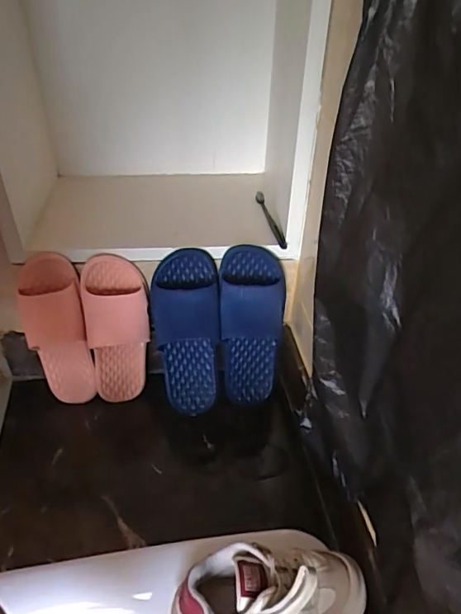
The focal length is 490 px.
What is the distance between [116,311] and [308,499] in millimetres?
397

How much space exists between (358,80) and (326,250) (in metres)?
0.142

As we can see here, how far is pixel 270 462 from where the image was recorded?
76.9 cm

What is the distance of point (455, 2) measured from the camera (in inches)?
10.83

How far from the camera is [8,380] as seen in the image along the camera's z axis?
88.8cm

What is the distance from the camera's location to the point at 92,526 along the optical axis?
0.681 meters

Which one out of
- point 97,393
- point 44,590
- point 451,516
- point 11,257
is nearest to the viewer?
point 451,516

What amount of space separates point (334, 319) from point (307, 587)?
24.6 centimetres

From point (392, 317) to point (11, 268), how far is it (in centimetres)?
59.6

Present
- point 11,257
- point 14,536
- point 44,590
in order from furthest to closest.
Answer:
point 11,257, point 14,536, point 44,590

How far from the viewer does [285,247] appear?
0.756 metres

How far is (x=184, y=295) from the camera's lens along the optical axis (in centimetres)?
73.4

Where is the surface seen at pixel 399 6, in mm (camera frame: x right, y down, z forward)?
(106, -188, 304)

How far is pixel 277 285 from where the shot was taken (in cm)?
75.4

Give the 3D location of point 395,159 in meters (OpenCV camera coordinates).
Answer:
(0.122, -0.109, 0.359)

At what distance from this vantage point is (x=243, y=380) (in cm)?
85.0

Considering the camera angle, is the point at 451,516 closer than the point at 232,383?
Yes

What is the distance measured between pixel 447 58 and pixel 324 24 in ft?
0.946

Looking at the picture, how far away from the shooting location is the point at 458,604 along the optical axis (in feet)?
1.062

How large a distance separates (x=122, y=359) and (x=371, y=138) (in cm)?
58.7

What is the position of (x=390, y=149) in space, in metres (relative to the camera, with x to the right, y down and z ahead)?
(0.117, -0.116, 0.357)

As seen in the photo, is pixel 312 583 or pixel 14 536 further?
pixel 14 536

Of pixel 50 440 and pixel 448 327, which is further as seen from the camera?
pixel 50 440
